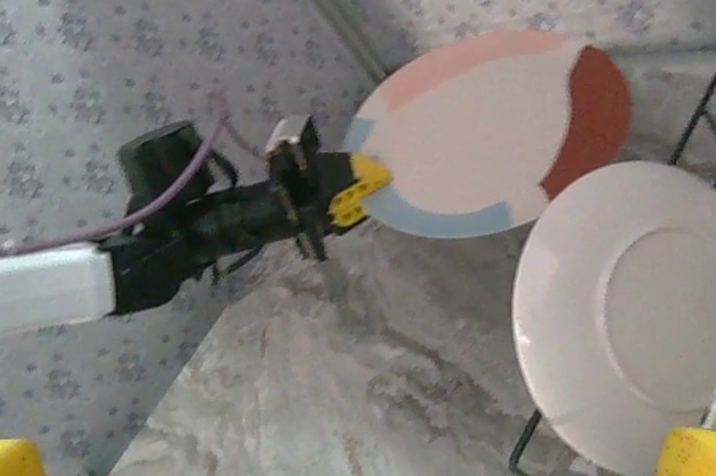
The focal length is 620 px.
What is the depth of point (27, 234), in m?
0.728
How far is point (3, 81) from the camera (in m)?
0.689
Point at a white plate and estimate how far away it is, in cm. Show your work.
Location: (639, 276)
Edge pixels: (567, 443), (682, 171)
Span in the image = √((682 − 567)² + (443 − 171)²) = 295 px
Actual span ≈ 19.2 cm
Depth = focal length × actual span ÷ span in the image = 620 × 19.2 ÷ 295 = 40.4 cm
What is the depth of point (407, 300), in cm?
65.4
